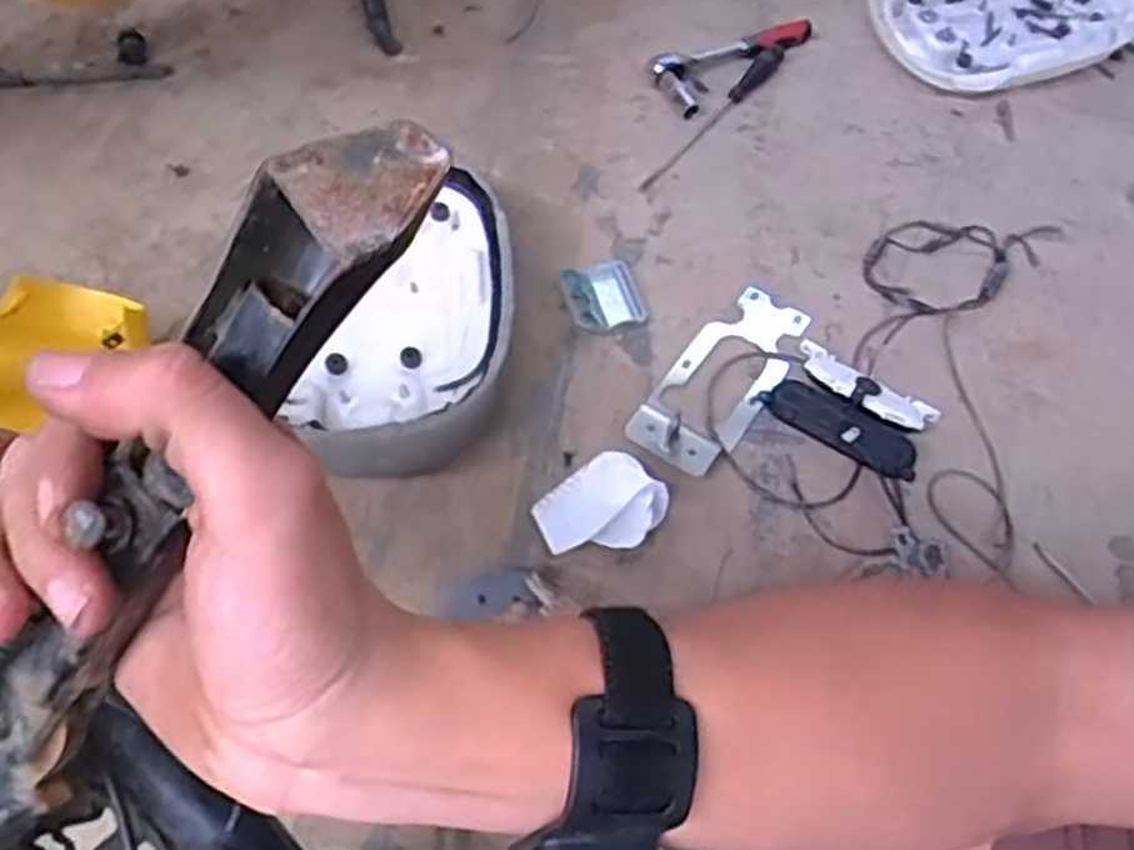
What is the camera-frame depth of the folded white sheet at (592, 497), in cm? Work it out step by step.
Edges: (551, 554), (650, 475)
Physical span parallel to the image plane ≈ 11.9 cm
Span in pixels = √((650 - 551)² + (554 - 475)²) = 127 px
Focal length ≈ 940 px
Depth = focal length × physical span / span in pixels = 940 × 11.9 / 127 = 88.1 cm
